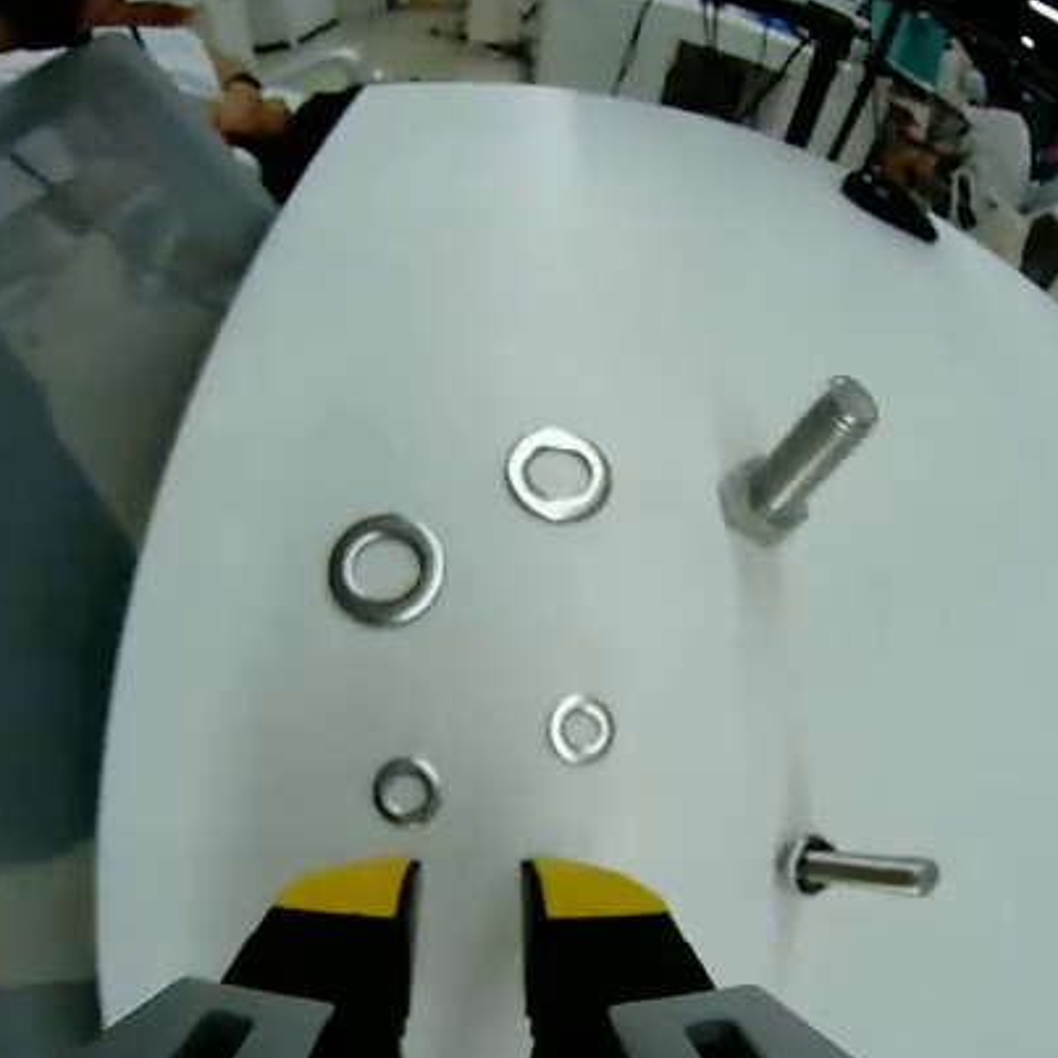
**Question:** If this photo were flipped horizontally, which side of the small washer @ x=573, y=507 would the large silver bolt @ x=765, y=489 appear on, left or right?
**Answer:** left

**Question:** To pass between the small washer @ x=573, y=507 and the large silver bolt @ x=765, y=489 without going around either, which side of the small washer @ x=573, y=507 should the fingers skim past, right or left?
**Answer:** right

